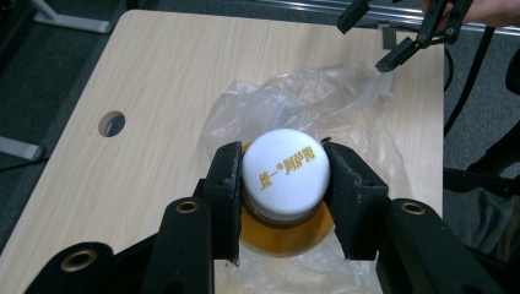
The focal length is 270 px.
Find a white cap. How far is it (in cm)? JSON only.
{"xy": [286, 169], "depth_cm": 9.1}
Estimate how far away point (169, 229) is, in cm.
6.1
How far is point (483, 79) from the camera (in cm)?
106.0
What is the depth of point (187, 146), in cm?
41.8
